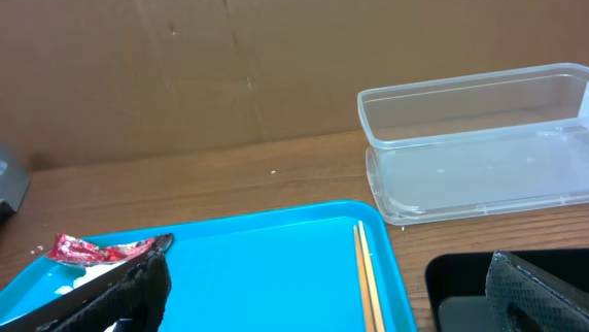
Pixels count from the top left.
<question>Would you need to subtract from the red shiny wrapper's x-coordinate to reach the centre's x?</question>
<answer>no</answer>
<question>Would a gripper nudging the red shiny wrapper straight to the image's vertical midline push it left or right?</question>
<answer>right</answer>
